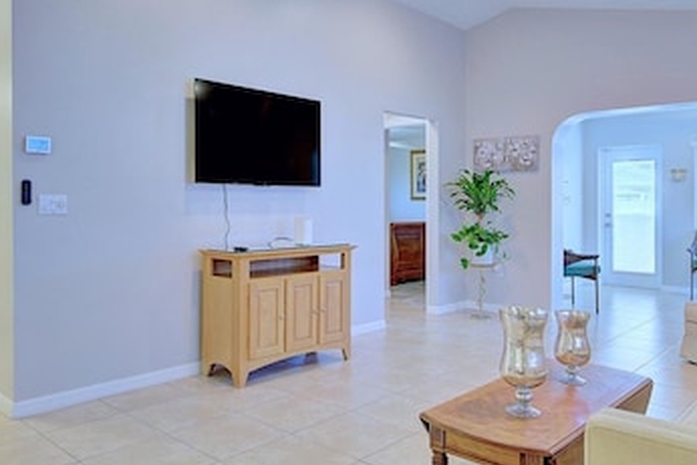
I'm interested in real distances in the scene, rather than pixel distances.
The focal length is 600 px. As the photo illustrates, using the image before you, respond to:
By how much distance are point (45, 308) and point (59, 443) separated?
31.3 inches

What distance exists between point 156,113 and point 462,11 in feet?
12.4

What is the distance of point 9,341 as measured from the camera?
3322 millimetres

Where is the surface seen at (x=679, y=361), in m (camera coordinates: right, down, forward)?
(2.49, 0.96, 4.79)

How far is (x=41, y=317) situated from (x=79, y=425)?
66 cm

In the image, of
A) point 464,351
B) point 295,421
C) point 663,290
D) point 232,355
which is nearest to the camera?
point 295,421

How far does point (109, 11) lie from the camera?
11.9ft

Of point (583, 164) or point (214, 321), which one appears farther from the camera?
point (583, 164)

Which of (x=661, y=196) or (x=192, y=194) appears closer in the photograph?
(x=192, y=194)

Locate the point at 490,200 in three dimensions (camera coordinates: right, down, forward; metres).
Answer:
(1.50, -0.36, 6.55)

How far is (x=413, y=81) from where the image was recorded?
6.13 metres

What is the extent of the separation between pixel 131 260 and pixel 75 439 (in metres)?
1.16

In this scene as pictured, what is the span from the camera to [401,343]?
17.3ft

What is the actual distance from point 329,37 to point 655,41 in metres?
3.02

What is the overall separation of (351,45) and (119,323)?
3.15 meters

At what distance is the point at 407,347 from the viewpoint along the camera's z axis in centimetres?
515

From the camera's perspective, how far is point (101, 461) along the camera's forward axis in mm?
2798

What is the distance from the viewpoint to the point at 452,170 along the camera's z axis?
679 cm

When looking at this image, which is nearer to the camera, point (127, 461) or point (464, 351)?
point (127, 461)

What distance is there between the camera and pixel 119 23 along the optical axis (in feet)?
12.0

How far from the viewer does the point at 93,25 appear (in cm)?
354

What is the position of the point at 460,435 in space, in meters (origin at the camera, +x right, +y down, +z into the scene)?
(0.38, 0.71, 2.18)

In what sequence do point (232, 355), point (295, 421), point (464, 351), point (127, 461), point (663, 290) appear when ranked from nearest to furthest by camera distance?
point (127, 461)
point (295, 421)
point (232, 355)
point (464, 351)
point (663, 290)
